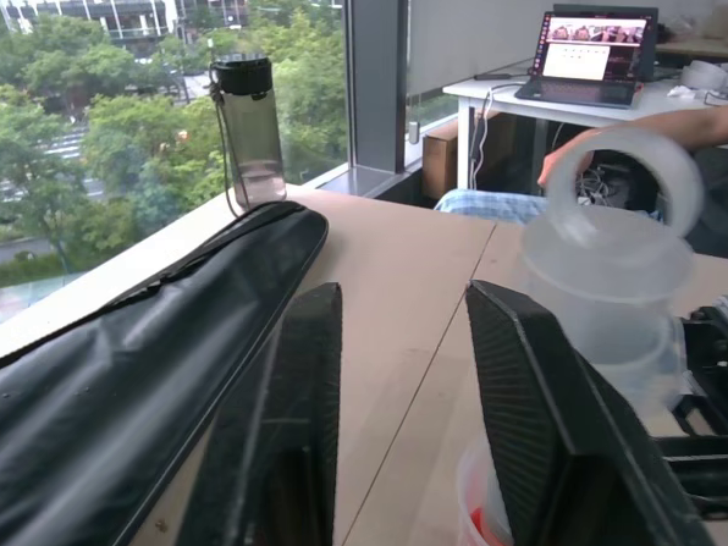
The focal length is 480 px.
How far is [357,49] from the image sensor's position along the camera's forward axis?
114.3 centimetres

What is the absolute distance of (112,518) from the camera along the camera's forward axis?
0.26m

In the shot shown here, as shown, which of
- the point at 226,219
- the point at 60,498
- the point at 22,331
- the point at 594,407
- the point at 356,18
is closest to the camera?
the point at 594,407

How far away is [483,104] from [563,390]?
1.17m

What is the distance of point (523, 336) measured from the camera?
72 mm

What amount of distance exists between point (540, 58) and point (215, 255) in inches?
44.28

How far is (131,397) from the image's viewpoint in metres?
0.33

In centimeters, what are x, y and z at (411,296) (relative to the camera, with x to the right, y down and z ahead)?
(4.5, 2.3, 46.3)

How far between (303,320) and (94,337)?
362 mm

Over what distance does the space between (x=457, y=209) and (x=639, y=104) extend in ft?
1.85

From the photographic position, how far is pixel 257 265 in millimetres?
460

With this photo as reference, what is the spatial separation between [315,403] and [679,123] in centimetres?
105.2

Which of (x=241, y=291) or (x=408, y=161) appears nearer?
(x=241, y=291)

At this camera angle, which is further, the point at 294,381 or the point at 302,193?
the point at 302,193

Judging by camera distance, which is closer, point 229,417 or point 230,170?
point 229,417

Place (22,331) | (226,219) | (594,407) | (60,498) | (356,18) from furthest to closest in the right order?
(356,18) → (226,219) → (22,331) → (60,498) → (594,407)

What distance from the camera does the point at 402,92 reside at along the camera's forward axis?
1.16m

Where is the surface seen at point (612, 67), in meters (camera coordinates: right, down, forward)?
(0.627, -0.518, 1.234)

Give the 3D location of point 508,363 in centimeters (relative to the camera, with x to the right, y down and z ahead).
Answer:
(2.2, 1.4, 7.5)

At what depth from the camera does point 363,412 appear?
13.71 inches

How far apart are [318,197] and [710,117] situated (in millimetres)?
756

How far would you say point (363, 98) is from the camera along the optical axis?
3.909ft

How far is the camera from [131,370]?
0.35 meters
